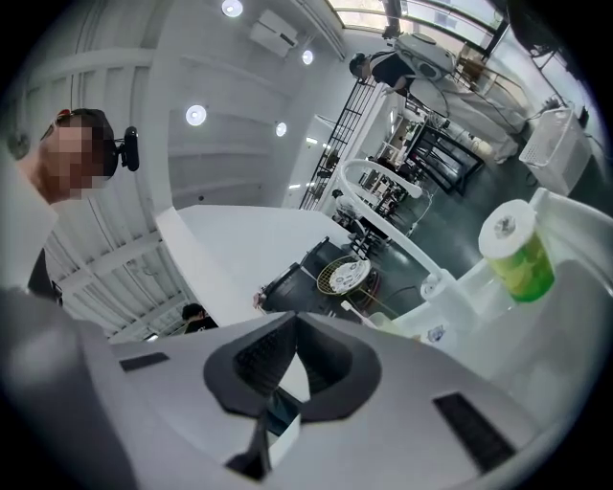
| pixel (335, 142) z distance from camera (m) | 5.14 |
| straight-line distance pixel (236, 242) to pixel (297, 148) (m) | 6.33 |
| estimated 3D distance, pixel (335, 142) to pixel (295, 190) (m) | 3.84 |
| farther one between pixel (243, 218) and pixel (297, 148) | pixel (297, 148) |
